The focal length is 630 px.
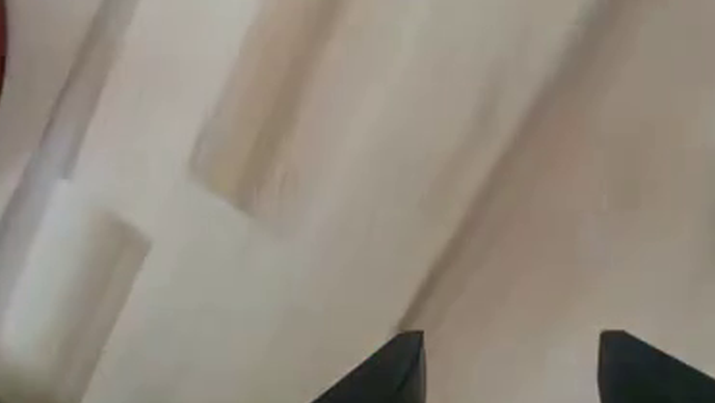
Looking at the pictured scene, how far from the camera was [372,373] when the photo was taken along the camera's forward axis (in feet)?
0.28

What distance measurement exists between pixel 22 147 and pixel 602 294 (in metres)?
0.22

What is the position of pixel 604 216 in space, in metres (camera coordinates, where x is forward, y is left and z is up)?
(0.172, -0.071, -0.004)

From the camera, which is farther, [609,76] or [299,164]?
[299,164]

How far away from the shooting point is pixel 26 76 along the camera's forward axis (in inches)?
9.99

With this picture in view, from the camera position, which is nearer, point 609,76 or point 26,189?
point 609,76

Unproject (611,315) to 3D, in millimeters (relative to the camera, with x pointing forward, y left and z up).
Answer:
(173, -75, -33)

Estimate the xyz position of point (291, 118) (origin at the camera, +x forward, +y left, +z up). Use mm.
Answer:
(211, 20, 26)

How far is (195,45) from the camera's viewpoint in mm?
224

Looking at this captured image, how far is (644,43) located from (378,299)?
0.11 meters

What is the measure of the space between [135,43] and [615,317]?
18.4 centimetres

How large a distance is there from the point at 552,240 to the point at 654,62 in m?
0.06

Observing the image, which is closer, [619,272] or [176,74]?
[619,272]

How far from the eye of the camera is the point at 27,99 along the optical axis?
0.834ft

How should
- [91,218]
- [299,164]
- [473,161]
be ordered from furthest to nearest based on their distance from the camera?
[91,218]
[299,164]
[473,161]

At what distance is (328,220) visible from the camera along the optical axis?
0.21 m

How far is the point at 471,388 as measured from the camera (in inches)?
7.54

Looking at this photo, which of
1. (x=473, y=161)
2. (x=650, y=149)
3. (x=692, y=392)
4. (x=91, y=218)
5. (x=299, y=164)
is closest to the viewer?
(x=692, y=392)

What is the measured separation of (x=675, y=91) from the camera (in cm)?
16.3

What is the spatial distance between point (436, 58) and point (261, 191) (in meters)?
0.07

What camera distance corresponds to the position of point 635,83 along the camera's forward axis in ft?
0.55

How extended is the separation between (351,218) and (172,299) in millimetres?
77

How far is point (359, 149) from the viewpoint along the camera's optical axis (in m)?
0.20
